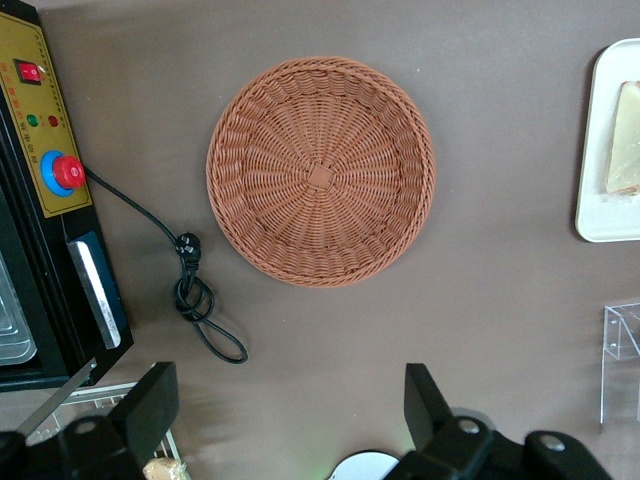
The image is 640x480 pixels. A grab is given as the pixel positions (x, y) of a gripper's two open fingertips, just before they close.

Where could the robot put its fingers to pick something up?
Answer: [[176, 269], [219, 310]]

